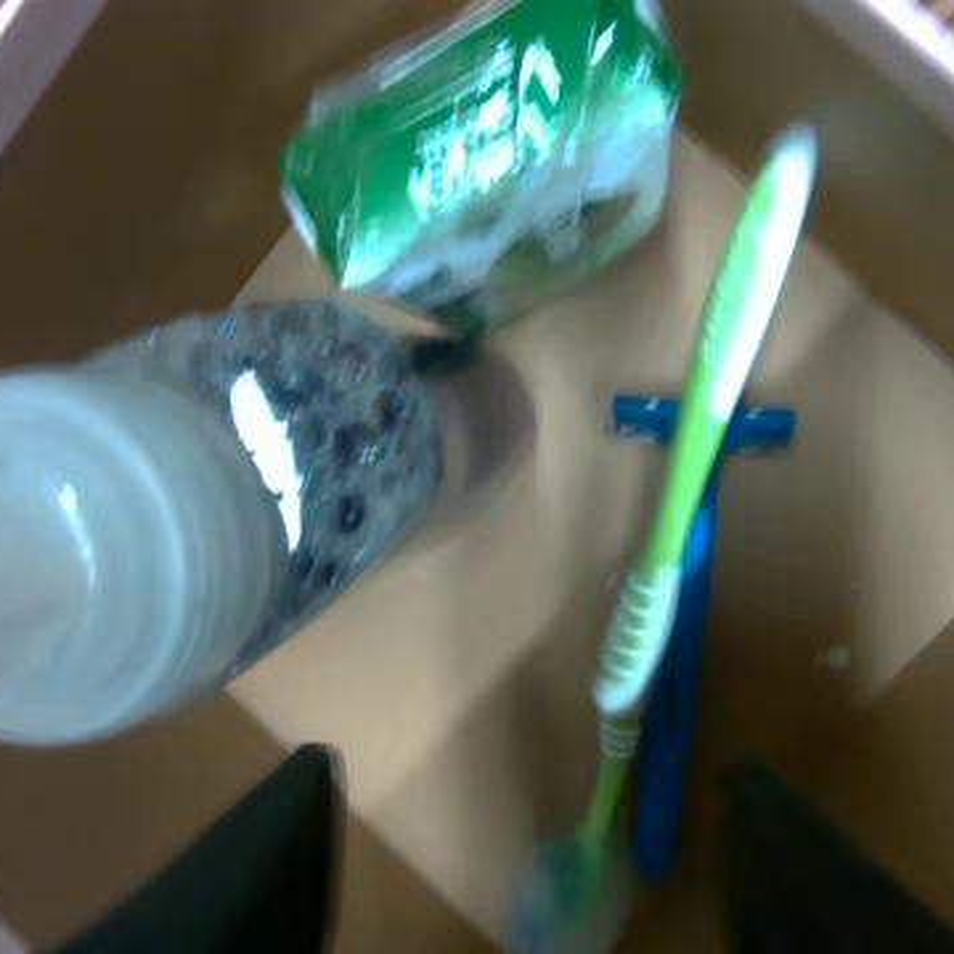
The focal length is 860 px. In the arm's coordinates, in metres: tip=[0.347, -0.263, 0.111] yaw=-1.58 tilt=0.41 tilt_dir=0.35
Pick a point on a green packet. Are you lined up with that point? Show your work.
Green packet: pixel (475, 160)
Where the gripper would land: (602, 583)
Error right in the picture ≈ -0.011 m
Error up in the picture ≈ 0.075 m
Picture right, in the arm's axes = (cos(yaw), sin(yaw)) = (cos(-1.58), sin(-1.58)) = (-0.009, -1.000)
Picture up, in the arm's axes = (-sin(yaw), cos(yaw)) = (1.000, -0.009)
Move = error right × picture right + error up × picture up = -0.011 × (-0.009, -1.000) + 0.075 × (1.000, -0.009) = (0.075, 0.010) m
New position = tip + move = (0.347, -0.263) + (0.075, 0.010) = (0.422, -0.253) m
Length of the move = √(0.075² + 0.010²) = 0.076 m
Lined up (within 0.02 m)? 0.076 ≥ 0.02, so no
